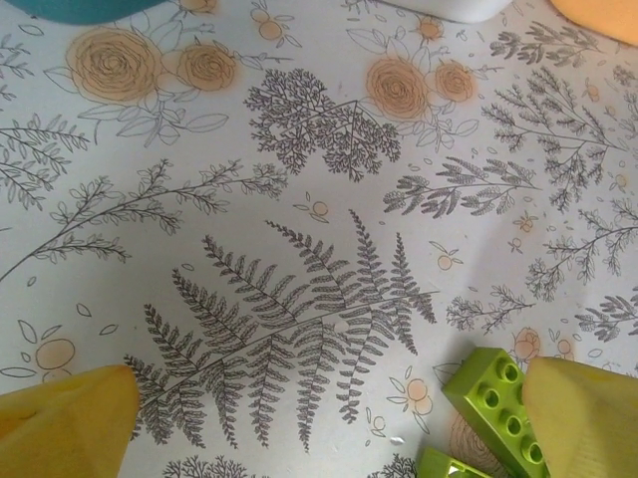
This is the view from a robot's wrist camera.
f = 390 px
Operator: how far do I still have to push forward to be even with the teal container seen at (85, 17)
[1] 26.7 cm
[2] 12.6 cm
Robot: [2] 12.6 cm
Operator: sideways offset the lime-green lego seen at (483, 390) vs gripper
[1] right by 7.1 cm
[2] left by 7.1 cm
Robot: [1] right by 7.1 cm
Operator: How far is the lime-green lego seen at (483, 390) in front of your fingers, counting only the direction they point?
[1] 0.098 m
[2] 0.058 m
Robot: [2] 0.058 m
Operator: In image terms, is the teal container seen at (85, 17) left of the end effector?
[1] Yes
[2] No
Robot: [1] Yes
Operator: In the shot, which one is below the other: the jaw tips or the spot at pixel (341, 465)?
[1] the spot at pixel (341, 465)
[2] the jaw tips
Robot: [1] the spot at pixel (341, 465)
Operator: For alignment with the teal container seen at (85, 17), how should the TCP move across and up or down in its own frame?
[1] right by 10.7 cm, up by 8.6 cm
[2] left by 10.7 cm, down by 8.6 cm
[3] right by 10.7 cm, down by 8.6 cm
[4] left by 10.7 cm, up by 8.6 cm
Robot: [4] left by 10.7 cm, up by 8.6 cm
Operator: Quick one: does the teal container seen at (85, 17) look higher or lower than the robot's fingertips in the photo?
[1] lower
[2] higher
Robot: [2] higher
